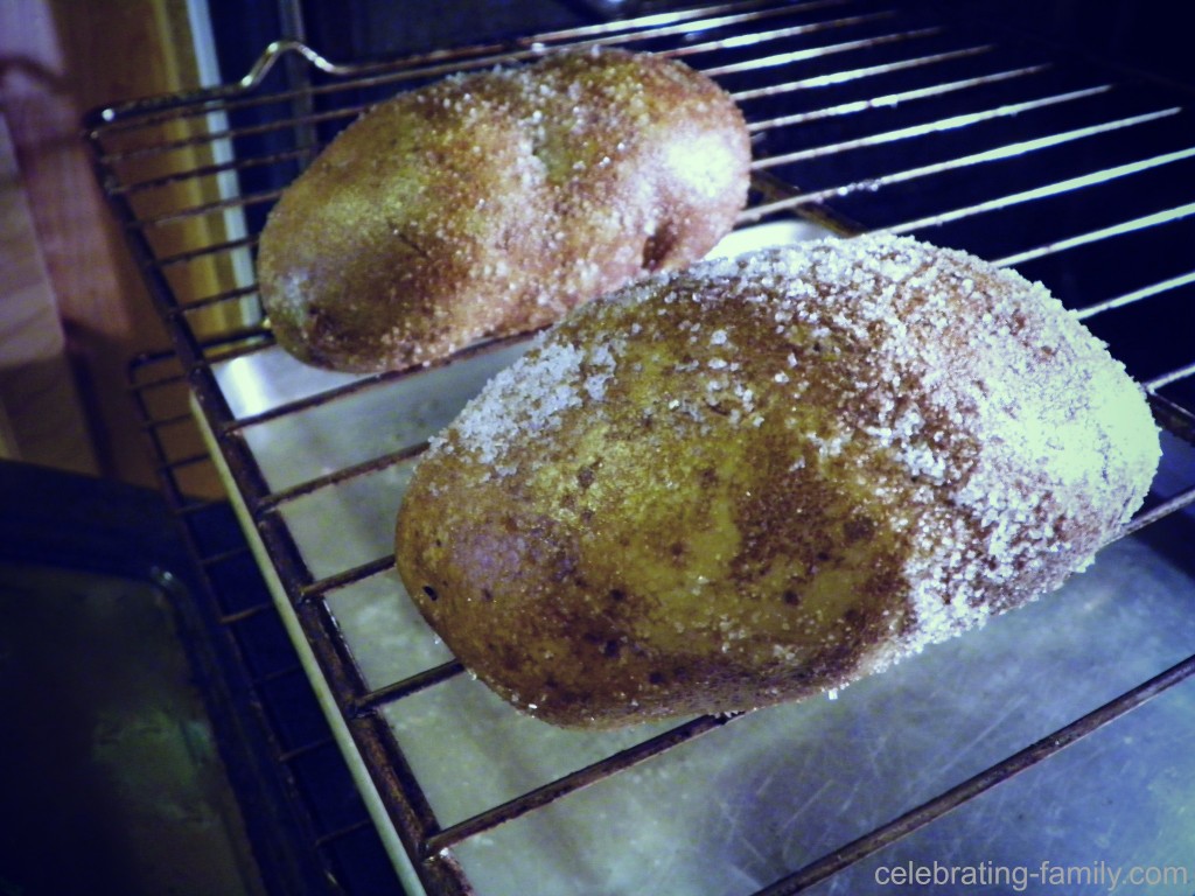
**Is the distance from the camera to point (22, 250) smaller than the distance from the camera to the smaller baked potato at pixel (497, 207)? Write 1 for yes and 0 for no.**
0

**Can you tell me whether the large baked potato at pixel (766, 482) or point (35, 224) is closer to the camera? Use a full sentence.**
Between the large baked potato at pixel (766, 482) and point (35, 224), the one more in the foreground is the large baked potato at pixel (766, 482).

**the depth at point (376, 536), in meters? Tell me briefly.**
The camera sees point (376, 536) at a depth of 0.354 meters.

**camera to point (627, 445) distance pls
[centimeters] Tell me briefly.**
The range from the camera to point (627, 445) is 26.8 centimeters.

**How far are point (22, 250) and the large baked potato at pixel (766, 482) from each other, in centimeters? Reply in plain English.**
Straight-line distance, point (22, 250) to the large baked potato at pixel (766, 482): 25.6 centimeters.

